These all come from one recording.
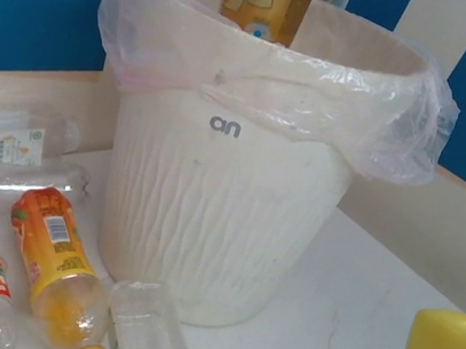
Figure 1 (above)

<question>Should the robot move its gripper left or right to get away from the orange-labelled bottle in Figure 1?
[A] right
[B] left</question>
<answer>A</answer>
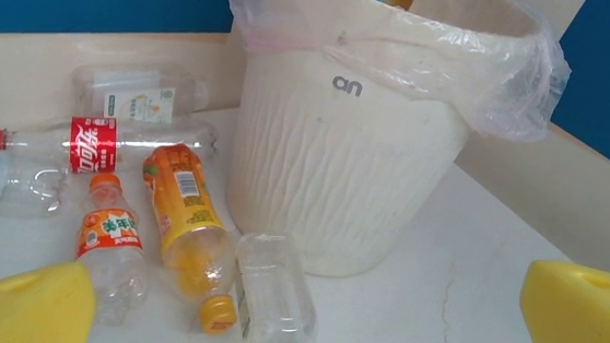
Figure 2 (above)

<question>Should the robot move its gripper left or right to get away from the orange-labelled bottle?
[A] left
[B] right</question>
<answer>B</answer>
